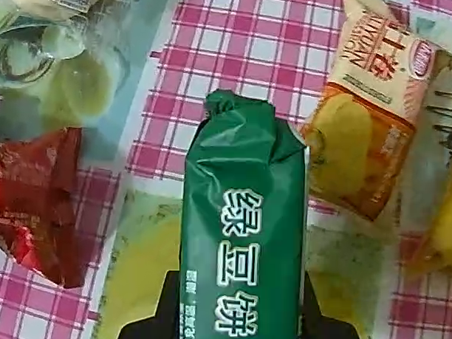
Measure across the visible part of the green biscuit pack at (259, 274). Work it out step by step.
Physical span: about 2.4 cm
Opposite edges: (180, 271), (303, 277)
Span in pixels = sqrt((303 - 180)^2 + (277 - 271)^2) = 123 px
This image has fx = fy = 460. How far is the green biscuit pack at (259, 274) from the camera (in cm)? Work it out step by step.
Depth = focal length * physical span / span in pixels = 460 * 2.4 / 123 = 9.0 cm
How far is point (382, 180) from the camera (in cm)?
16.6
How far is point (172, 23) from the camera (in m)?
0.22
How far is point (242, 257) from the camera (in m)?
0.09
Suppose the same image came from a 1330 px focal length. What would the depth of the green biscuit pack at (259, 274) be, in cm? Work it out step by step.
Depth = focal length * physical span / span in pixels = 1330 * 2.4 / 123 = 26.0 cm
